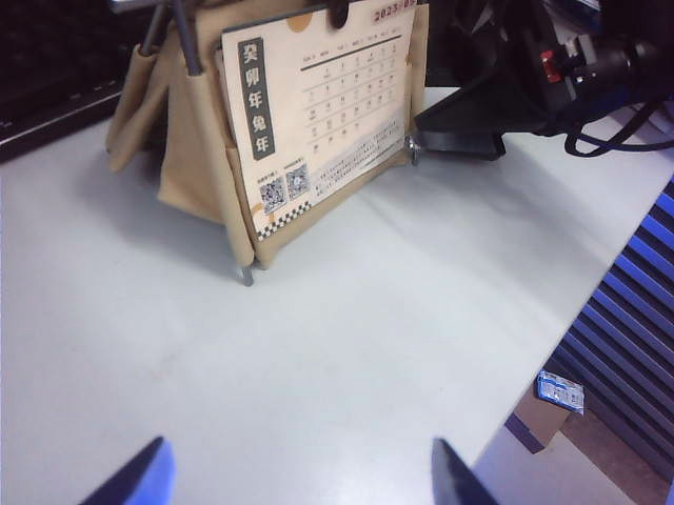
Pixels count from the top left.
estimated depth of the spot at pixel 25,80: 282 mm
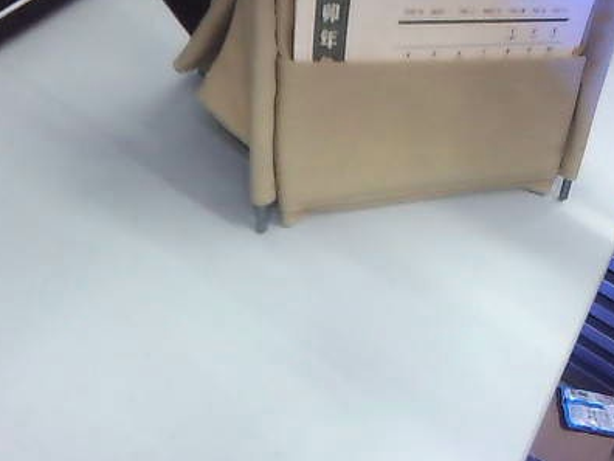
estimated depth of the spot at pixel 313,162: 331 mm
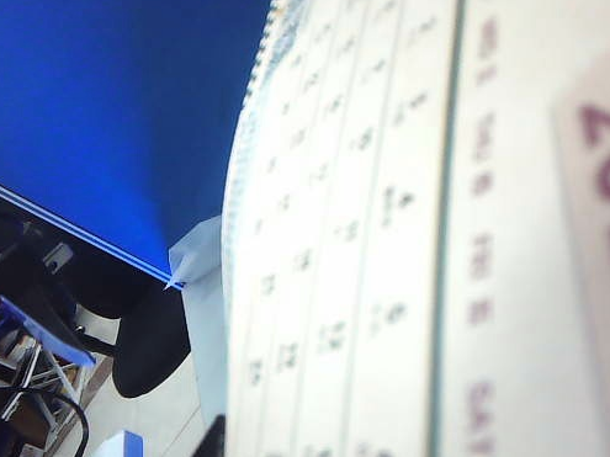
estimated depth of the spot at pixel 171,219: 597 mm
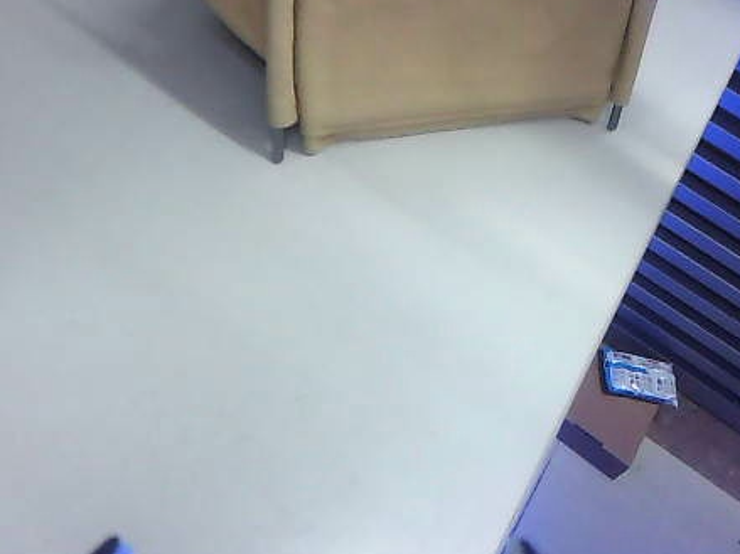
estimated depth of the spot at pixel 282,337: 279 mm
